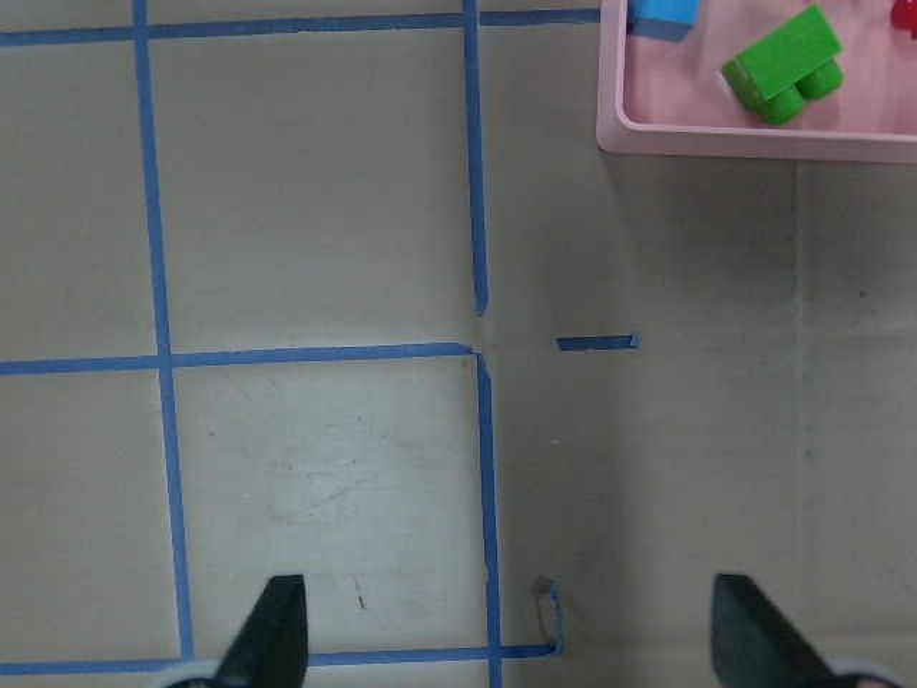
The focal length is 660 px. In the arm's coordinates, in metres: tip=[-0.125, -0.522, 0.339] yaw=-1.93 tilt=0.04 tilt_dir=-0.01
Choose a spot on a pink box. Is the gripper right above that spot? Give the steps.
Pink box: at (666, 101)
Where the gripper would land: (485, 390)
Error right in the image ≈ 0.134 m
Error up in the image ≈ 0.212 m
Image right, in the arm's axes = (cos(yaw), sin(yaw)) = (cos(-1.93), sin(-1.93)) = (-0.352, -0.936)
Image up, in the arm's axes = (-sin(yaw), cos(yaw)) = (0.936, -0.352)
Move = error right × image right + error up × image up = 0.134 × (-0.352, -0.936) + 0.212 × (0.936, -0.352) = (0.151, -0.200) m
New position = tip + move = (-0.125, -0.522) + (0.151, -0.200) = (0.026, -0.722) m
Length of the move = √(0.151² + (-0.200)²) = 0.251 m
Lined up (within 0.02 m)? 0.251 ≥ 0.02, so no
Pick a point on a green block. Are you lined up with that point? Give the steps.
Green block: at (788, 68)
Where the gripper would land: (485, 390)
Error right in the image ≈ 0.207 m
Error up in the image ≈ 0.224 m
Image right, in the arm's axes = (cos(yaw), sin(yaw)) = (cos(-1.93), sin(-1.93)) = (-0.352, -0.936)
Image up, in the arm's axes = (-sin(yaw), cos(yaw)) = (0.936, -0.352)
Move = error right × image right + error up × image up = 0.207 × (-0.352, -0.936) + 0.224 × (0.936, -0.352) = (0.137, -0.273) m
New position = tip + move = (-0.125, -0.522) + (0.137, -0.273) = (0.012, -0.795) m
Length of the move = √(0.137² + (-0.273)²) = 0.305 m
Lined up (within 0.02 m)? 0.305 ≥ 0.02, so no
